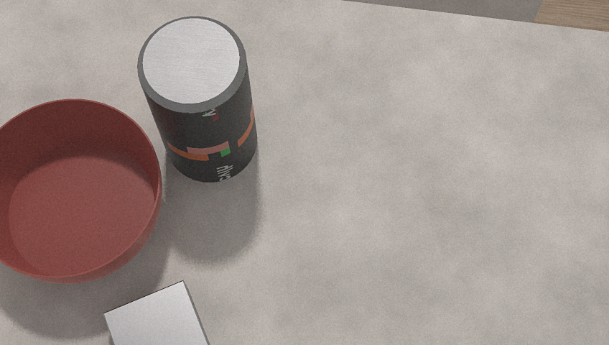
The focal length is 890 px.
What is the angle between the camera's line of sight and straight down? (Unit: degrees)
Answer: 22
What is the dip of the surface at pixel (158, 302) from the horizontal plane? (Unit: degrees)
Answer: 0
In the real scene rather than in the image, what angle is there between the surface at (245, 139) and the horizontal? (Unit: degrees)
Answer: 90
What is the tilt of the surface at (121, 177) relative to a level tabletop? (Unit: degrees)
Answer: 0
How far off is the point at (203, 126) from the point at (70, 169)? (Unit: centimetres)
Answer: 14.0
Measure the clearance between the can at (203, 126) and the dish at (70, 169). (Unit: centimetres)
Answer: 0.8
